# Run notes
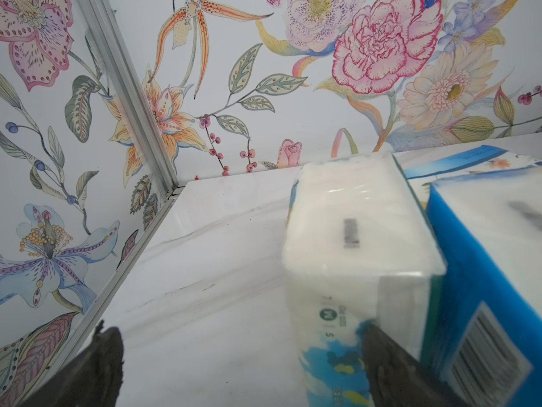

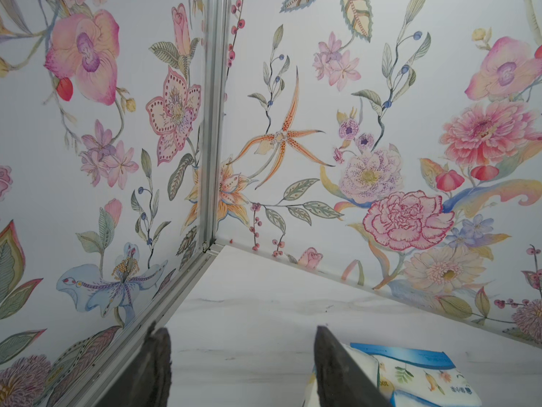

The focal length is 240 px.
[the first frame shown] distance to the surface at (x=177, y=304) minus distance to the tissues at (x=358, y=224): 6.2in.
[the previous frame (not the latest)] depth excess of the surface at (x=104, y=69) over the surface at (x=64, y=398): 13.3in.
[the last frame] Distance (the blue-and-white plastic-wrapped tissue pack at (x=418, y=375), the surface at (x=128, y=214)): 17.5in.
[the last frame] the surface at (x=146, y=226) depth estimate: 16.6in.
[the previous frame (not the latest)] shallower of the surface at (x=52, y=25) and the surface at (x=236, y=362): The surface at (x=236, y=362).
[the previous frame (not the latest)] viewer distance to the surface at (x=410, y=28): 15.6in.
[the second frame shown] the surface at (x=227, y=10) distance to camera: 18.6in.
